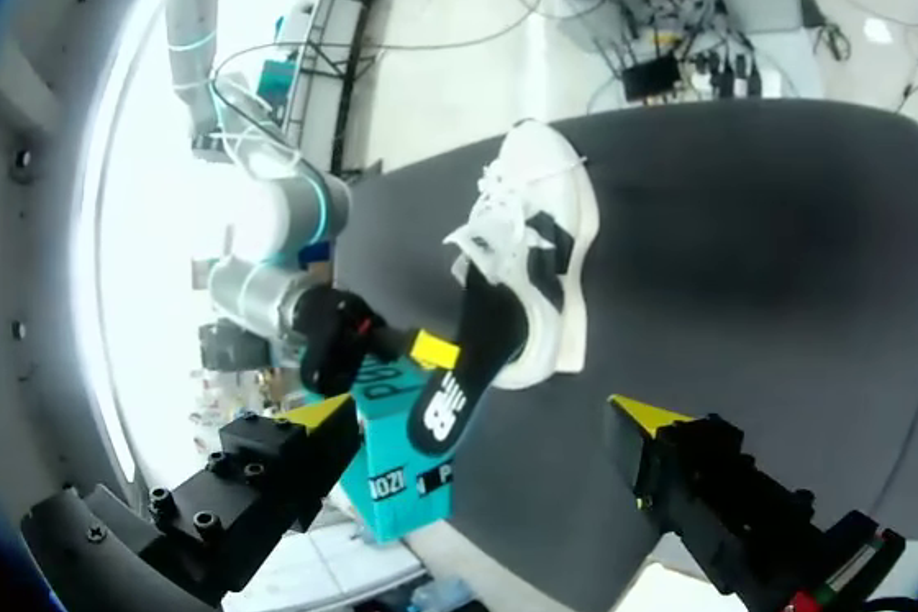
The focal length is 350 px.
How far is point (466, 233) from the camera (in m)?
0.297
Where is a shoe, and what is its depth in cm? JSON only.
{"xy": [527, 237], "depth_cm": 32.3}
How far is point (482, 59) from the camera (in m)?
1.591
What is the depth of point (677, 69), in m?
0.780
